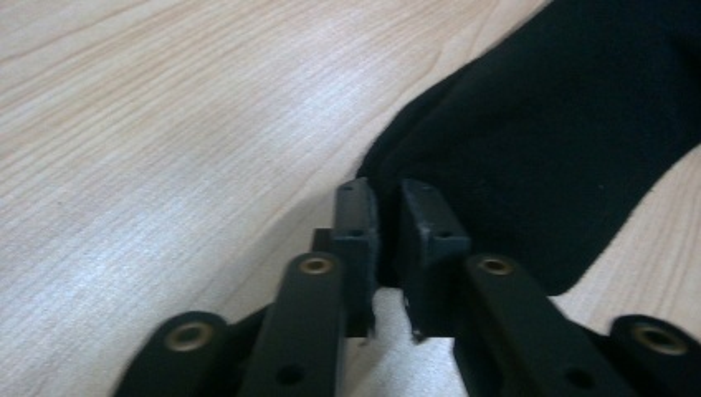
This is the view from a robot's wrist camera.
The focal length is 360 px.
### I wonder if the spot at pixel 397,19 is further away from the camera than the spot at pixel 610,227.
yes

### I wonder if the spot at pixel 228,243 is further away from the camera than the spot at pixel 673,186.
no

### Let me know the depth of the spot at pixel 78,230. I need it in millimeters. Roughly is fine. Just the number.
103

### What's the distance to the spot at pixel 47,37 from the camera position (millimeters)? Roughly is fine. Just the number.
119

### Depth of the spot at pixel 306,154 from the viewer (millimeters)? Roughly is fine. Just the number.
121

